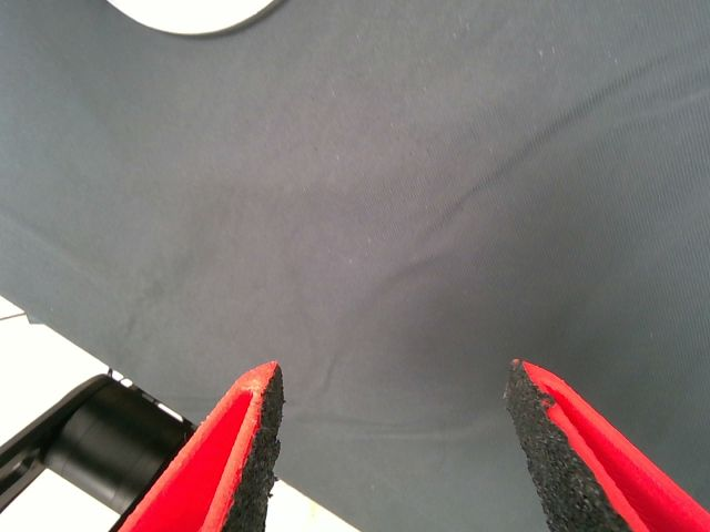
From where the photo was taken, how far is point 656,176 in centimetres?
17.1

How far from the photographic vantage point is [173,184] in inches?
8.65

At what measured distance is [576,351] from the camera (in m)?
0.20

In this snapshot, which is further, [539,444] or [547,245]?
[547,245]

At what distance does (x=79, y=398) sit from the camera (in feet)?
1.61

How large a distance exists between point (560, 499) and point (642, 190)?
0.15 m

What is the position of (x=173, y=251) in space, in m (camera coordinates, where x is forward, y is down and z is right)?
(0.233, -0.013, -0.101)

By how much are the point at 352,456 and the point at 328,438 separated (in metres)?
0.02

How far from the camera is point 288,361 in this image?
0.24m

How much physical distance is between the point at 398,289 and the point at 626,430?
13.3 cm

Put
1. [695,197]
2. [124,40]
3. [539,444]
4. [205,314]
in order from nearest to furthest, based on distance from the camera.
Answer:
[539,444], [695,197], [124,40], [205,314]

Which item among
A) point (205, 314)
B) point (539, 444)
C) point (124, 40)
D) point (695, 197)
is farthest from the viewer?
point (205, 314)

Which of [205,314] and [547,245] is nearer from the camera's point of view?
[547,245]

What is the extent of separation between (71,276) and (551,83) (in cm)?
27.5

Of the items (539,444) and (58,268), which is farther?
(58,268)

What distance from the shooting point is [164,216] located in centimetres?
22.7

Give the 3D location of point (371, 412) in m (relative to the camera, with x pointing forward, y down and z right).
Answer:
(0.241, 0.078, 0.008)

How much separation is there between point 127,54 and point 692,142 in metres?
0.25

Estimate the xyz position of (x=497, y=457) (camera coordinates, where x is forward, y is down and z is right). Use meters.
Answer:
(0.232, 0.100, 0.077)

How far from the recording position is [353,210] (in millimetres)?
204

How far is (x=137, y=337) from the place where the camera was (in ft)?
0.85

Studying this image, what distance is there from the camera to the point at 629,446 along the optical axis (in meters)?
0.07

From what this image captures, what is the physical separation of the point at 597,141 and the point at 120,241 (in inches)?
9.56
